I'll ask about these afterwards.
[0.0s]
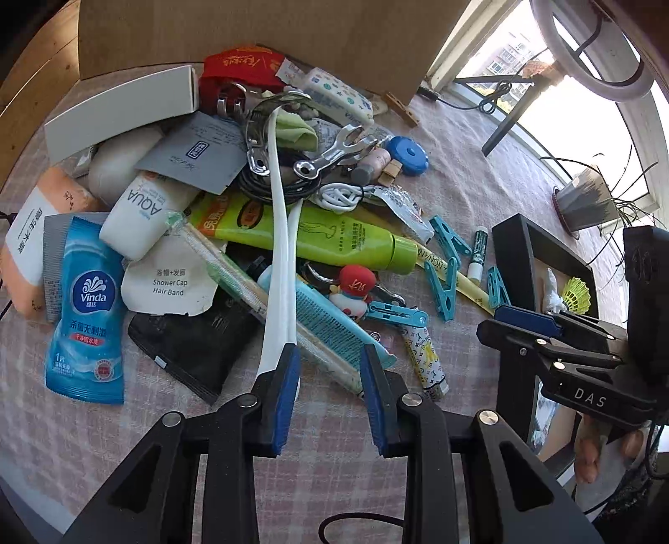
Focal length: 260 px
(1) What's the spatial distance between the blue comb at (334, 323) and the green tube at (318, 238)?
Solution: Best guess: 55 mm.
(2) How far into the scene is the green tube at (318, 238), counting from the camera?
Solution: About 163 mm.
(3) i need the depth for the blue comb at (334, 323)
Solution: Depth: 155 mm.
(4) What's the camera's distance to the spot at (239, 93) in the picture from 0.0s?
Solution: 153 mm.
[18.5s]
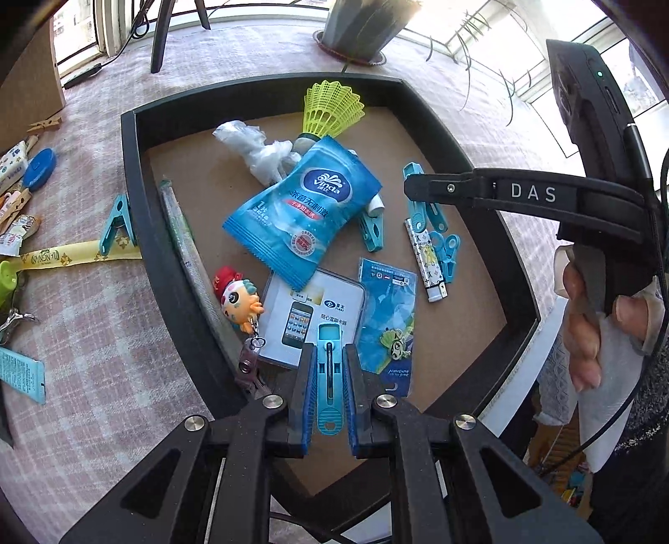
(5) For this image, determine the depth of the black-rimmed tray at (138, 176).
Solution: It's roughly 118 mm from the lens.
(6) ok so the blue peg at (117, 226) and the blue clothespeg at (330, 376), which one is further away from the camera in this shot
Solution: The blue peg, I'd say.
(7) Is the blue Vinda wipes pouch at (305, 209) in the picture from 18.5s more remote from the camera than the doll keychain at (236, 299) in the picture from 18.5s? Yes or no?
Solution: Yes.
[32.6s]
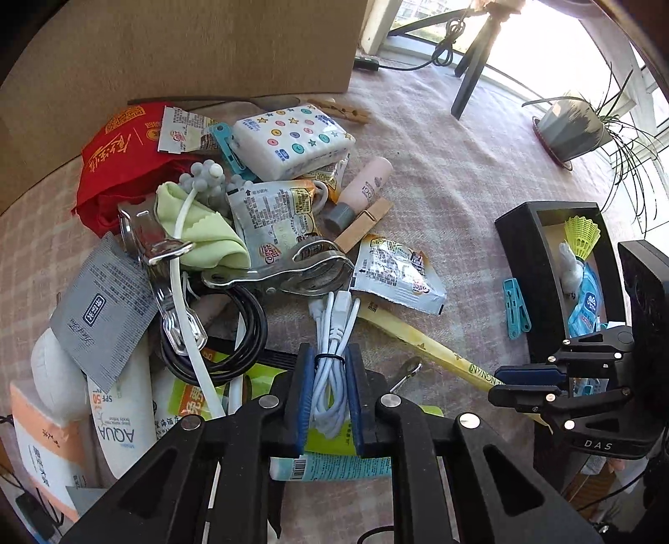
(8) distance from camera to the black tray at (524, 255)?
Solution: About 189 mm from the camera.
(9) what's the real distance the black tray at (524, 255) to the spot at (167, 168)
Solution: approx 300 mm
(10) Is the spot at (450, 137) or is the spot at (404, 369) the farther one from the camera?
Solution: That would be the spot at (450, 137).
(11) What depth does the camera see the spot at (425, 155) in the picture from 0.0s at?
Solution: 245 mm from the camera.
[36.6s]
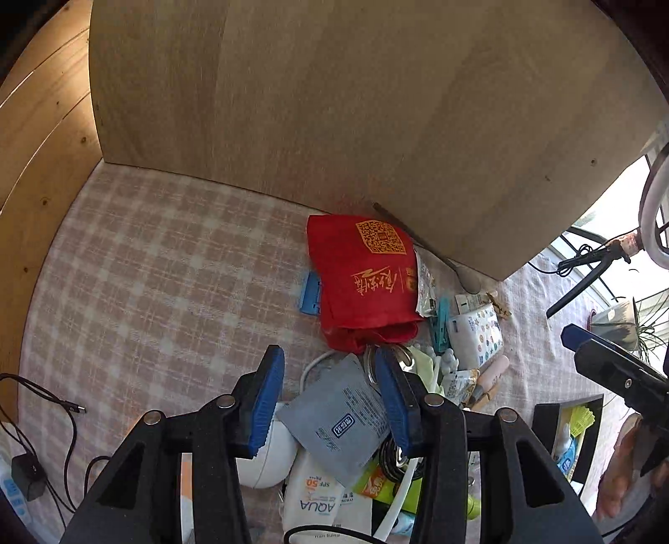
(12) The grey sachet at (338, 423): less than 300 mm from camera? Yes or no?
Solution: Yes.
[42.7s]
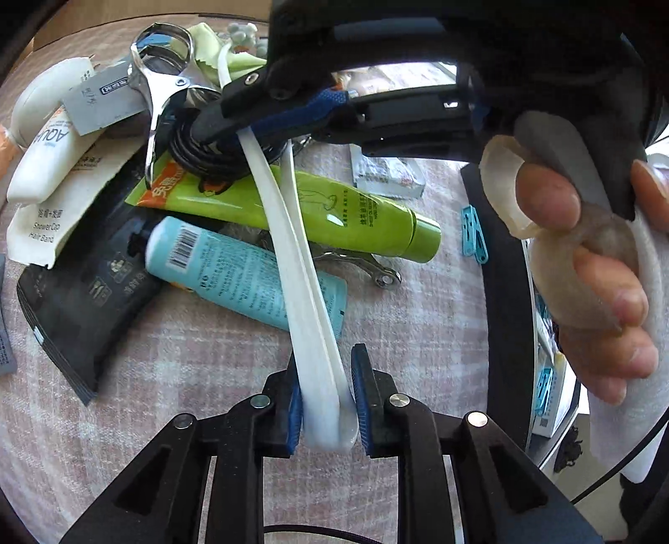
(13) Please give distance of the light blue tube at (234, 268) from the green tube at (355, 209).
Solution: That's roughly 69 mm.
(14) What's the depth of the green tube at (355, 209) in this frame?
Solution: I'd say 133 mm.
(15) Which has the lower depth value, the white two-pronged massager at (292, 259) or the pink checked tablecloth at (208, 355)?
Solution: I'd say the white two-pronged massager.
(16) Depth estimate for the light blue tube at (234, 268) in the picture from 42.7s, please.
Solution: Maybe 110 mm.
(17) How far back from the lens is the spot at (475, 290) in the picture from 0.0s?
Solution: About 221 mm.
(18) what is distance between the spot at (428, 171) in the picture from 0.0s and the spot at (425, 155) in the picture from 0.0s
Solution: ~20 mm
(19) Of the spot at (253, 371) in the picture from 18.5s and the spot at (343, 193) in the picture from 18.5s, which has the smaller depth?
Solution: The spot at (253, 371) in the picture from 18.5s.
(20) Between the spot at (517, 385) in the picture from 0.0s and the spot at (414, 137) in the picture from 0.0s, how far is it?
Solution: It's about 304 mm.
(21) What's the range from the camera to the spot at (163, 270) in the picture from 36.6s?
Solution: Roughly 207 mm from the viewpoint.
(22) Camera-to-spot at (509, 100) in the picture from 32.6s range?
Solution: Close to 321 mm.
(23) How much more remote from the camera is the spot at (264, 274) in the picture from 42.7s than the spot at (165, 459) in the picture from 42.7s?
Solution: The spot at (264, 274) in the picture from 42.7s sits 69 mm further back.
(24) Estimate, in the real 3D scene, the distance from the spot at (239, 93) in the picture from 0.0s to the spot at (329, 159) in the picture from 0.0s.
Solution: Around 96 mm, point to point.
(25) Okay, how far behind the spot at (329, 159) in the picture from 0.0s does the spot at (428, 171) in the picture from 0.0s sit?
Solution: 85 mm behind.
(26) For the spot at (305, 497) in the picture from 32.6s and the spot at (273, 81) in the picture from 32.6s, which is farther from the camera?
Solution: The spot at (273, 81) in the picture from 32.6s, it's more distant.
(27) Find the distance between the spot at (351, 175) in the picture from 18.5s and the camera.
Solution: The spot at (351, 175) in the picture from 18.5s sits about 190 mm away.
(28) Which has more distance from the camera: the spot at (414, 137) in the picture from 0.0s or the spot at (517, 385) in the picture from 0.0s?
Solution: That would be the spot at (414, 137) in the picture from 0.0s.
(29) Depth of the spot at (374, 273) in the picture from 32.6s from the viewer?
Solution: The depth is 146 mm.
